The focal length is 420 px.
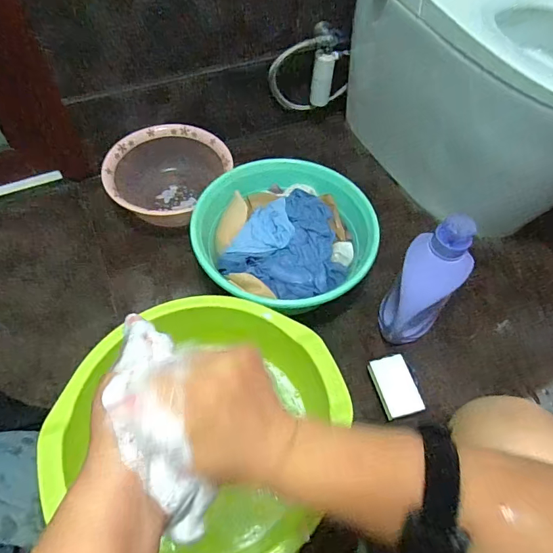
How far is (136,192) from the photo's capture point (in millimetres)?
1056

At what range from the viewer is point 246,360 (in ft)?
0.88

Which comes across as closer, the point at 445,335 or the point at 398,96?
the point at 445,335

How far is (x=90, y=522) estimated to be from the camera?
0.732 feet

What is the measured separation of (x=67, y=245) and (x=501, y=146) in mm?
1002

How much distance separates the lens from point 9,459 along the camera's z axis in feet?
2.25

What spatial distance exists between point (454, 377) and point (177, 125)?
886 mm

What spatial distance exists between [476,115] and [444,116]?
72 millimetres

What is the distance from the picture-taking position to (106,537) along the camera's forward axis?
0.728 ft

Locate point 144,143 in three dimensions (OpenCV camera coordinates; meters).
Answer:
(-0.334, -0.336, 1.048)

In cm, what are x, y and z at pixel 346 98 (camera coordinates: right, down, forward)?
(19.6, -49.7, 116.2)

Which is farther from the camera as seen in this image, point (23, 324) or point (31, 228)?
point (31, 228)

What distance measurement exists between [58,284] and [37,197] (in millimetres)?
271

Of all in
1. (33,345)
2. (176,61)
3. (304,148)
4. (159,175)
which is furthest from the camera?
(304,148)

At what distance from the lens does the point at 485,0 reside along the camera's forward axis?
2.729 feet

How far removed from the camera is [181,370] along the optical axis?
0.25 meters

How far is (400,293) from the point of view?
77.9 cm

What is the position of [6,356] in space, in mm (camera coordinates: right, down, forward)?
(-551, 164, 846)

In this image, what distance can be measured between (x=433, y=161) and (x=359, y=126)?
10.12 inches

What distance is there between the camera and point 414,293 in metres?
0.76

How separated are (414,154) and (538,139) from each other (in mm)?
294

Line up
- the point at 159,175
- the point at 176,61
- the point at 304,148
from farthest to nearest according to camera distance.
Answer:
the point at 304,148, the point at 159,175, the point at 176,61

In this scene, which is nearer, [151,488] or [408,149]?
[151,488]
